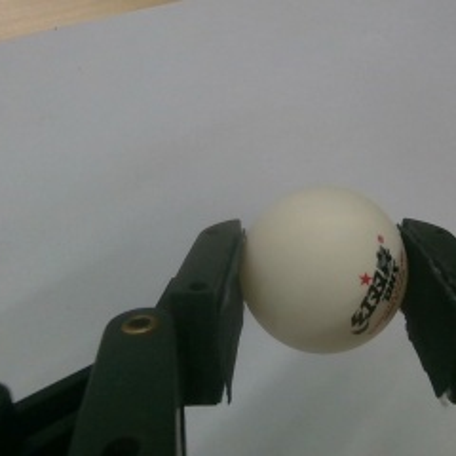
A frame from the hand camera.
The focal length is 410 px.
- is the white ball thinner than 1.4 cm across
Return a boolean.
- false
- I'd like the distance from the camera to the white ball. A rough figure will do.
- 7 cm
